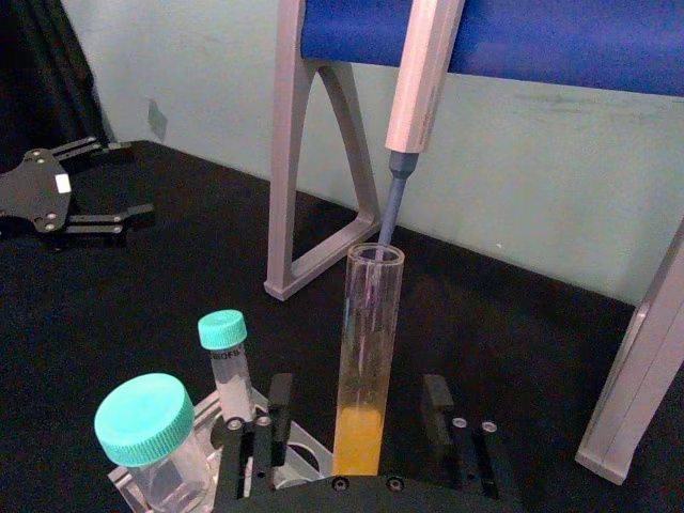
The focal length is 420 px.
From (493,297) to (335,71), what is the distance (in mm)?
241

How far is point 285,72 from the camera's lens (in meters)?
0.31

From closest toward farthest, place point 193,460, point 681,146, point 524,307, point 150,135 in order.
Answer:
point 193,460 → point 681,146 → point 524,307 → point 150,135

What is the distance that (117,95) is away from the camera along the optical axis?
797mm

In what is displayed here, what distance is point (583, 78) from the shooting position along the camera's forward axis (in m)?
0.20

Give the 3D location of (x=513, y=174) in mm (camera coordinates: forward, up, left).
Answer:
(380, 75, -158)

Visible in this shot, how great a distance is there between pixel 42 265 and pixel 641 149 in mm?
584

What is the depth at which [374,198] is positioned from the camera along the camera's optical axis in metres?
0.46

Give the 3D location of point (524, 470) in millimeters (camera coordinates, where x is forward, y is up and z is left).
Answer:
(254, -130, -112)

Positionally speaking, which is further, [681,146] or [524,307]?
[524,307]

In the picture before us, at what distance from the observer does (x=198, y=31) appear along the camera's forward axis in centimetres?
56.4

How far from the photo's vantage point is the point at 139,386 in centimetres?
16.9

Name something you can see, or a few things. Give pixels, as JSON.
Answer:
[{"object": "test tube", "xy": [369, 322]}]

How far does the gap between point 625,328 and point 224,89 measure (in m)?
0.55

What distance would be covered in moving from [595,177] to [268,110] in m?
0.39

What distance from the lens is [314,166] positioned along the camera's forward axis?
1.787 feet

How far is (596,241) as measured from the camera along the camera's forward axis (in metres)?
0.36

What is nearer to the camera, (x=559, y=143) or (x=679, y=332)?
(x=679, y=332)
